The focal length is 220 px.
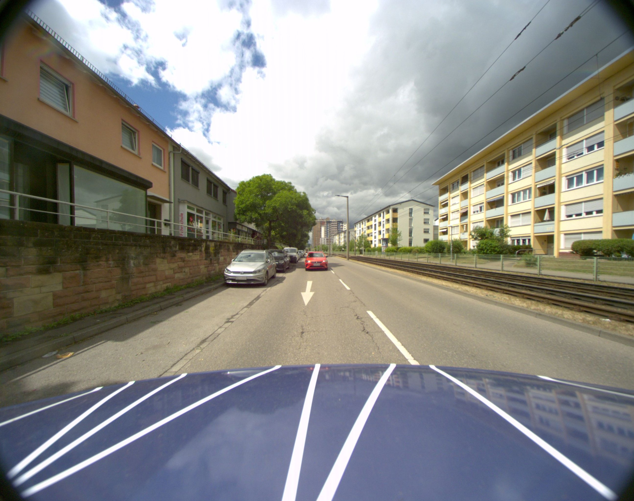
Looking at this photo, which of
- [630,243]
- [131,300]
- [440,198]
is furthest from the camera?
[440,198]

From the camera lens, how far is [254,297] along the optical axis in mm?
8031

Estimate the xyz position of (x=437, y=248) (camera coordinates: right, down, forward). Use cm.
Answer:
(1630, -61, 3034)

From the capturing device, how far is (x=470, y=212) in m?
34.4

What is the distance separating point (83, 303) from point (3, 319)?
1.16 meters

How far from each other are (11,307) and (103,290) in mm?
1496

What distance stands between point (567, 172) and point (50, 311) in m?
33.0

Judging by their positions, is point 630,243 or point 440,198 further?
point 440,198

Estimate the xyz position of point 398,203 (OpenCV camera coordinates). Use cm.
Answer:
(2176, -1328, 6016)

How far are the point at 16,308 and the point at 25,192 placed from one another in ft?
19.2

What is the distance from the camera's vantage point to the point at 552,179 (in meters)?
21.5

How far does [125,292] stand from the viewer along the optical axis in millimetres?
5557

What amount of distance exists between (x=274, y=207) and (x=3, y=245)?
15.8 m

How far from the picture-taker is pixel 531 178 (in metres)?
23.9

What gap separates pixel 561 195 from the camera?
67.9 ft

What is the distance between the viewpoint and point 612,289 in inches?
331

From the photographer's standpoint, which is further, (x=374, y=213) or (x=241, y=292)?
(x=374, y=213)

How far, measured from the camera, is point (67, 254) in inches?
167

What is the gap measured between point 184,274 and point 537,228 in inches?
1236

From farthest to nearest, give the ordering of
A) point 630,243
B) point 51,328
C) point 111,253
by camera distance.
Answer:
1. point 630,243
2. point 111,253
3. point 51,328

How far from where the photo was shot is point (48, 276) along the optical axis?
395 centimetres

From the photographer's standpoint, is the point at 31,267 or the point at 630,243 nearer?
the point at 31,267

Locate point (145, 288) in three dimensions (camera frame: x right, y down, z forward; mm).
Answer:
(-4827, 987, 6208)
